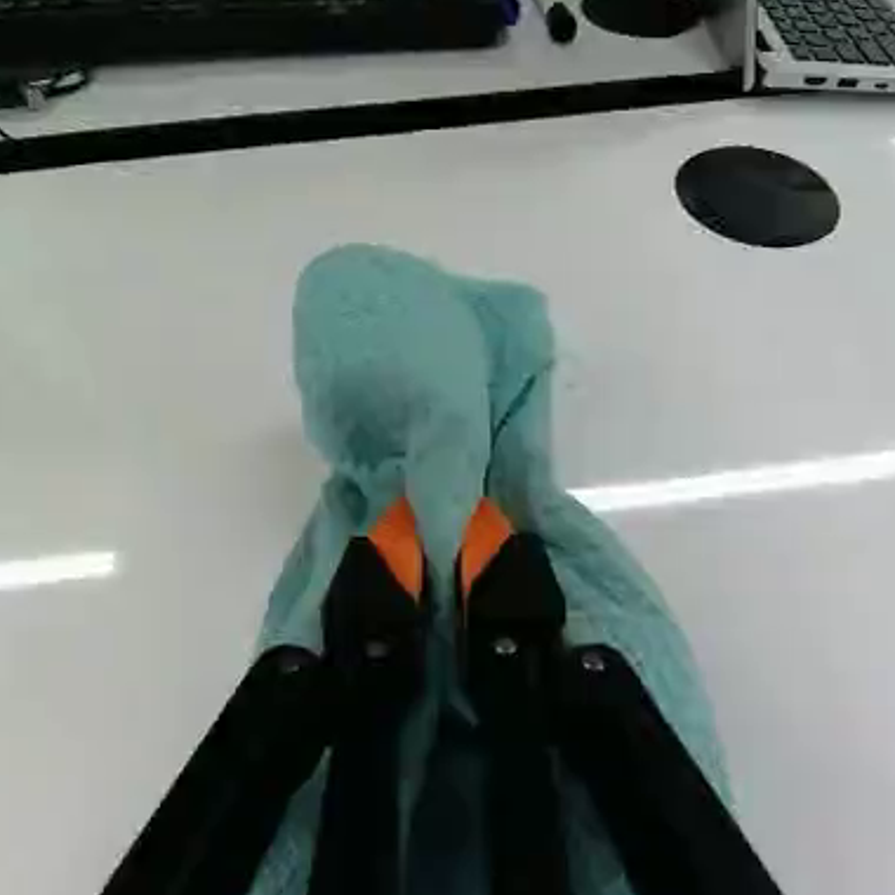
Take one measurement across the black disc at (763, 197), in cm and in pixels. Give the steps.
Real span ≈ 9.2 cm
Opposite edges: (677, 197), (837, 197)
Apparent span = 837 − 677 = 160 px
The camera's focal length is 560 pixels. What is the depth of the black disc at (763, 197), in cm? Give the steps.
Depth = focal length × real span / apparent span = 560 × 9.2 / 160 = 32.2 cm
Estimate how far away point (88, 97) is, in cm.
37.0
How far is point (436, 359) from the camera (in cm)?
15.6
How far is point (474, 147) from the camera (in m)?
0.347
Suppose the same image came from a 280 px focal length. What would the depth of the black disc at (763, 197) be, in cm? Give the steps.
Depth = focal length × real span / apparent span = 280 × 9.2 / 160 = 16.1 cm
